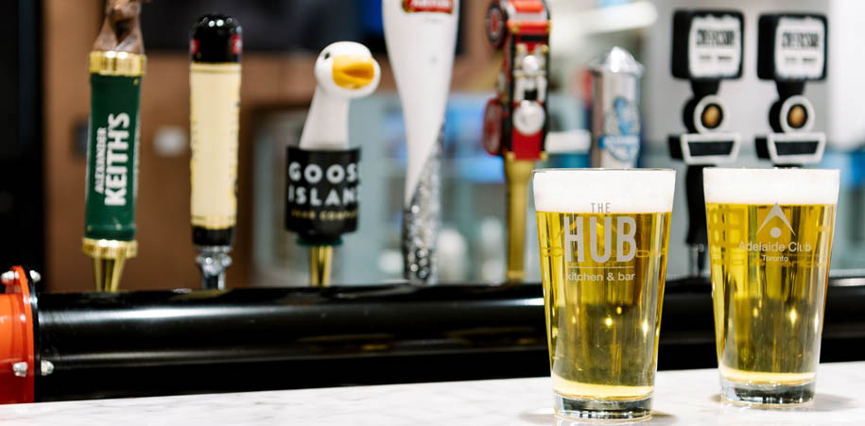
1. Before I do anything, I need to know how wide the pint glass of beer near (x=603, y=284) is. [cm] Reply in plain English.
About 7.6 centimeters.
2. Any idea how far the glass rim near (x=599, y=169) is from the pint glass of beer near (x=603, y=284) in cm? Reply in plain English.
Roughly 7.4 centimeters in a straight line.
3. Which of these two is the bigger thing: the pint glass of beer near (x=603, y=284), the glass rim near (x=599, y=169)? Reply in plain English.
The pint glass of beer, by longest dimension.
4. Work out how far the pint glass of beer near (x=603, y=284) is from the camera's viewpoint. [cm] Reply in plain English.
About 97.8 centimeters from the camera.
